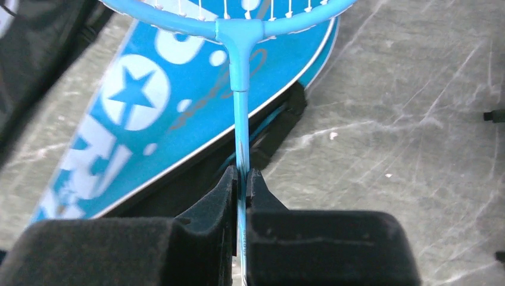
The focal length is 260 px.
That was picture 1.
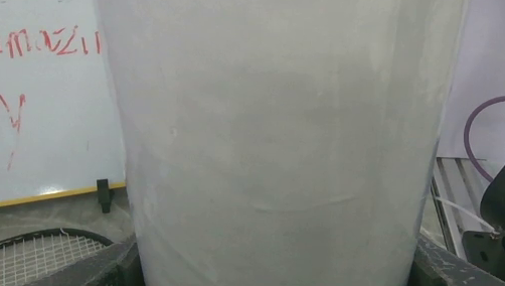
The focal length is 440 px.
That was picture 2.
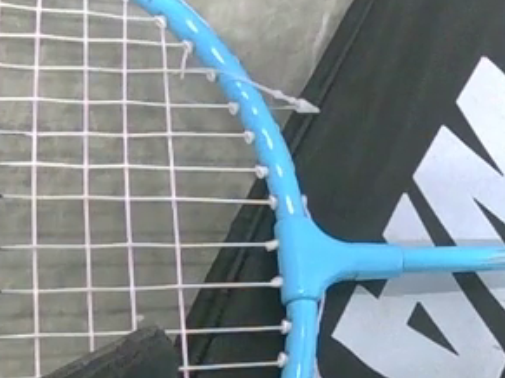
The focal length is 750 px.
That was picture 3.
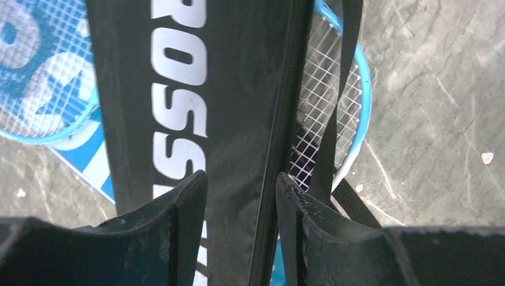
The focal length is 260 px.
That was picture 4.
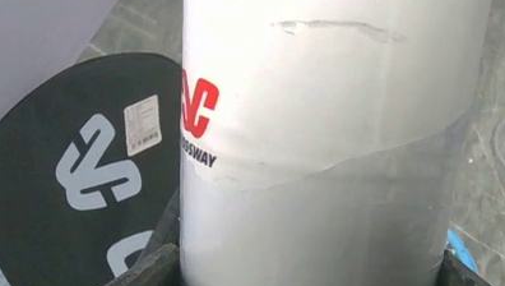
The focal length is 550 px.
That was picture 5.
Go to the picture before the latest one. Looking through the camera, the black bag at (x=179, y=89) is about 22.1 centimeters away.
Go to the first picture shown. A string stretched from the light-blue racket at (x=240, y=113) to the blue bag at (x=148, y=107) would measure 24.5 centimeters.
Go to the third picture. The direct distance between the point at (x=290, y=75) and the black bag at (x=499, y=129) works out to 6.5 centimeters.
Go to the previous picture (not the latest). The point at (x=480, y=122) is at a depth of 21.4 centimeters.
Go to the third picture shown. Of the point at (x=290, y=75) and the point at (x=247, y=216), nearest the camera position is the point at (x=247, y=216).
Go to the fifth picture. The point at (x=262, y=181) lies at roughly 9.8 centimeters from the camera.
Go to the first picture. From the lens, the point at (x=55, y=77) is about 37.3 centimeters away.
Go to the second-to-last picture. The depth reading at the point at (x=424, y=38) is 21.3 centimeters.
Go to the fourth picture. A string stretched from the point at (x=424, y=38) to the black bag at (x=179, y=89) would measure 21.1 centimeters.
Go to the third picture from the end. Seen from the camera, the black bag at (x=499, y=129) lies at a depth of 22.1 centimeters.
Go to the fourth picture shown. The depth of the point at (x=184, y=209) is 11.0 centimeters.
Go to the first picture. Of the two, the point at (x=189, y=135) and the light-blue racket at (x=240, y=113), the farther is the point at (x=189, y=135).
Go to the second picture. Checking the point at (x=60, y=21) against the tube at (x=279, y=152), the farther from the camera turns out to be the point at (x=60, y=21).
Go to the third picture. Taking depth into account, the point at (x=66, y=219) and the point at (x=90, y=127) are 2.6 centimeters apart.
